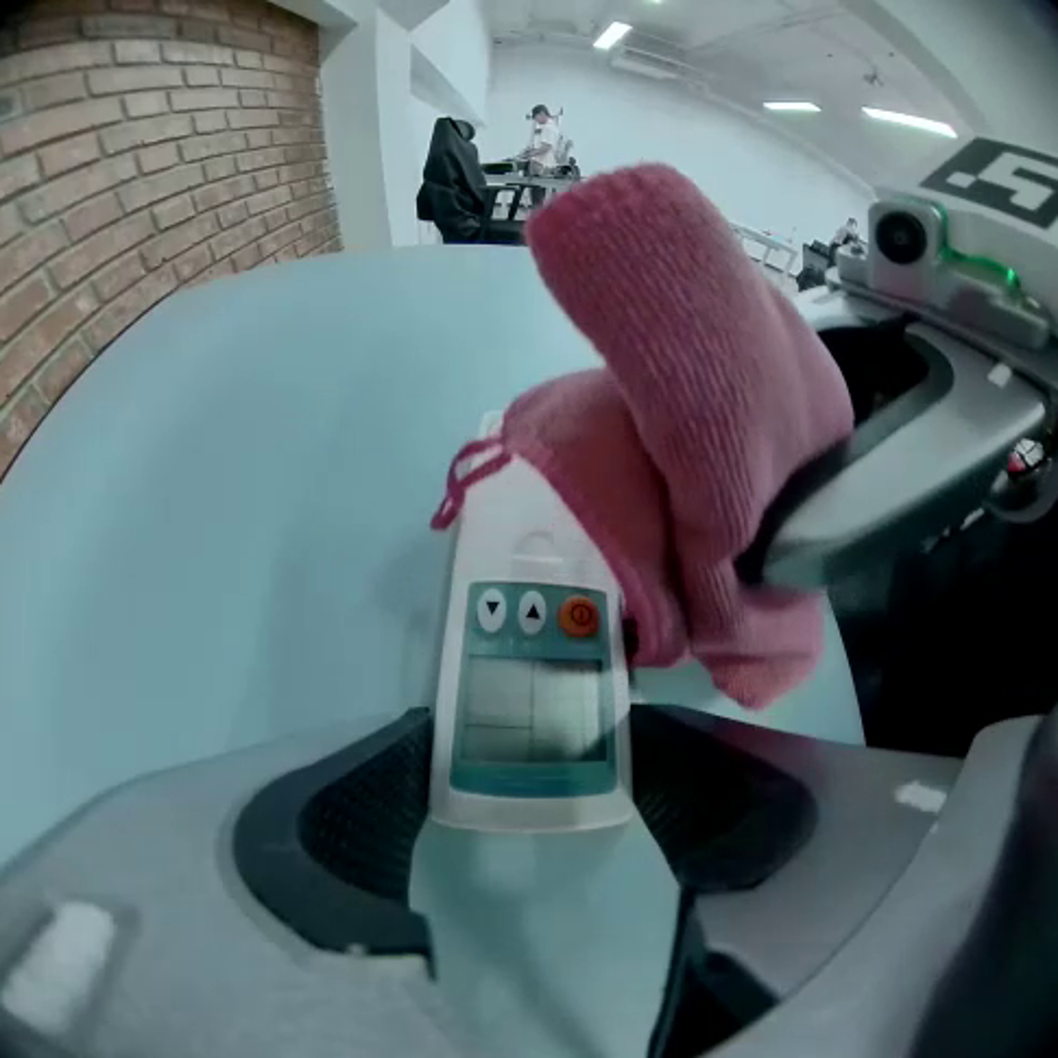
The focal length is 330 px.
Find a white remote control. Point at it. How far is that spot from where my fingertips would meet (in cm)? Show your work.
Where the fingertips would meet: pixel (549, 700), depth ≈ 11.0 cm
White remote control: pixel (524, 679), depth ≈ 9.5 cm
Ahead = object depth − fingertip depth = 9.5 − 11.0 = -1.5 cm
Right of the fingertips ≈ -0.9 cm
Down from the fingertips ≈ -1.4 cm
Distance = √(ahead² + right² + down²) = √((-1.5)² + (-0.9)² + (-1.4)²) = 2.2 cm
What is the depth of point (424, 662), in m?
0.11
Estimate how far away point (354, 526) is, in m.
0.13
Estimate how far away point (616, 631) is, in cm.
10.3
